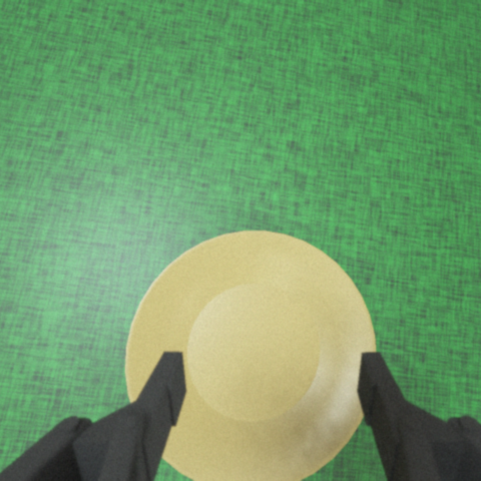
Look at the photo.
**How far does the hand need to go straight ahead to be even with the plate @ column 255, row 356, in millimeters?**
137 mm or so.

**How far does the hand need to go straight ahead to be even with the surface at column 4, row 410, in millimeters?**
103 mm or so.

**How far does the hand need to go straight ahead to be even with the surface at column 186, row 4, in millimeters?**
321 mm or so.

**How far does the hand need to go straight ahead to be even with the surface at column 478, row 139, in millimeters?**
281 mm or so.

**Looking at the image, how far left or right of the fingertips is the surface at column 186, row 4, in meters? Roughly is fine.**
Looks like 0.09 m left.

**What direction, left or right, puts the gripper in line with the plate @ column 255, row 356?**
Confirmed: left.

